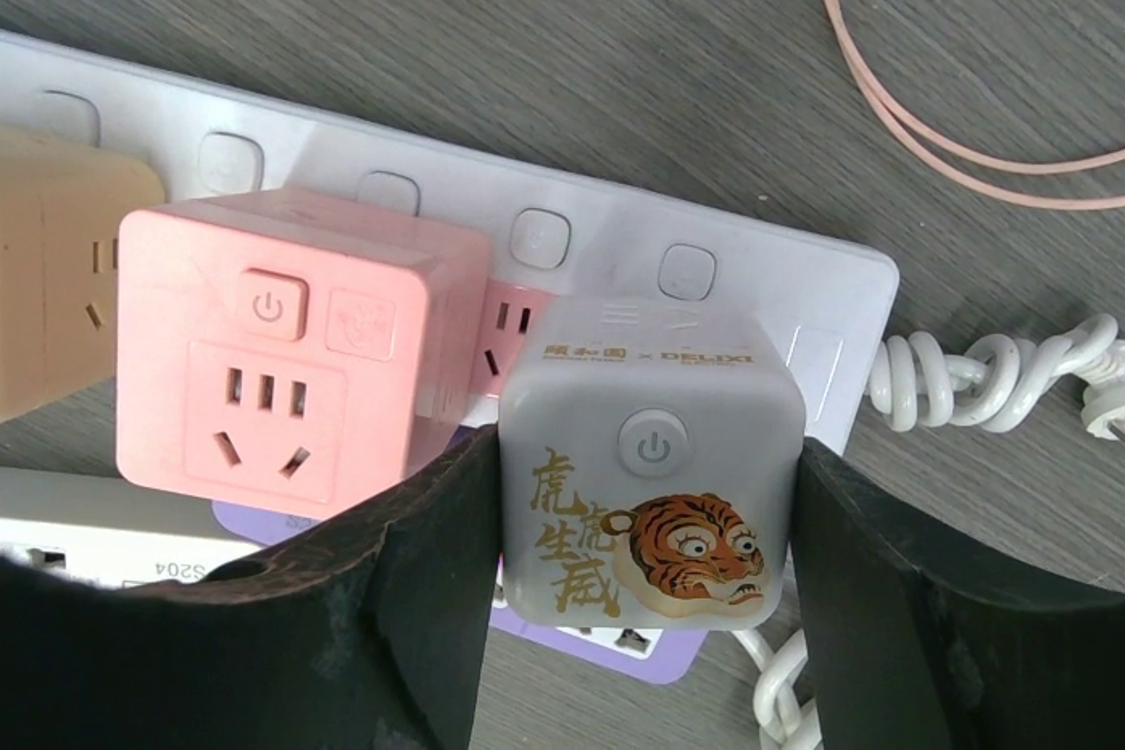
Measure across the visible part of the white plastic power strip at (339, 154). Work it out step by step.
Physical span ~ 23.5 cm
Edges: (43, 42), (873, 357)
Span in the image = sqrt((873 - 43)**2 + (357 - 42)**2) = 888 px
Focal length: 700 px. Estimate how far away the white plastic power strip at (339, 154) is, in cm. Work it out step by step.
Depth = focal length * physical span / span in the image = 700 * 23.5 / 888 = 18.5 cm
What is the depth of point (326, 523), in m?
0.091
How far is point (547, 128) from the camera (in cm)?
21.3
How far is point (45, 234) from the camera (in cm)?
14.5
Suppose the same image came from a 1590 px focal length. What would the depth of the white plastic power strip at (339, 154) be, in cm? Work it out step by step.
Depth = focal length * physical span / span in the image = 1590 * 23.5 / 888 = 42.1 cm
